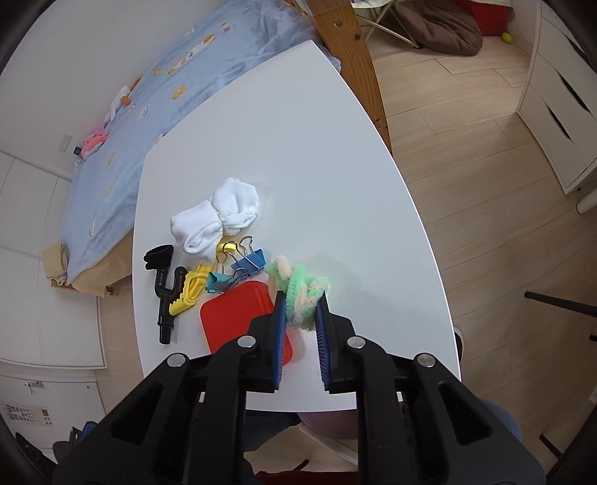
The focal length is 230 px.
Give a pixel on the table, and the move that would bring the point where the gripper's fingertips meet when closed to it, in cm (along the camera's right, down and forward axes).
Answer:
[317,149], offset (1.4, -10.9, 4.2)

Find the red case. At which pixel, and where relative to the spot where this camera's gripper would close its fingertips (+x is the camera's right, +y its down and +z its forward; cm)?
[231,317], offset (-4.6, 1.5, 1.7)

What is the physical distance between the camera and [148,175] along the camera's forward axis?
30.6 cm

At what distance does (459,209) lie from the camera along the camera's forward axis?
1.689 feet

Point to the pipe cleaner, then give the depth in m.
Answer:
[300,295], 0.118 m

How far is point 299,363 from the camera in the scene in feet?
0.464

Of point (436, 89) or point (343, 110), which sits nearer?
point (343, 110)

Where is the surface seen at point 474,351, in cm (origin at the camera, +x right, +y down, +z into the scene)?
(46.4, 28.9, 41.7)

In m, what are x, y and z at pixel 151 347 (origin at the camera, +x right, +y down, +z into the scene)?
(-0.180, 0.130, 0.217)

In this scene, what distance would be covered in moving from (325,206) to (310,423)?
1.487ft

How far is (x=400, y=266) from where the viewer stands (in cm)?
12.8

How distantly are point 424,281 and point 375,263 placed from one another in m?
0.033

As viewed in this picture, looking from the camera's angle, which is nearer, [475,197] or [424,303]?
[424,303]

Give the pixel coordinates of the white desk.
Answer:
(299,123)

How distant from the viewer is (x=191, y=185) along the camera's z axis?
0.773 feet

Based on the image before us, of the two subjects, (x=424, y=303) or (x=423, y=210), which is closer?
(x=424, y=303)

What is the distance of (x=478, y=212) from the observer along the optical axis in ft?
1.596

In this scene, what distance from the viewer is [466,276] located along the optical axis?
0.476 metres

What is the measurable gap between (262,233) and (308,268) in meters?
0.047

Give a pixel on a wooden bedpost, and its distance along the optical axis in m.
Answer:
(355, 56), 0.261 m

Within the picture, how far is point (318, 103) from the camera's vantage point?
0.600 feet

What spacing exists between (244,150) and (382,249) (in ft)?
0.518
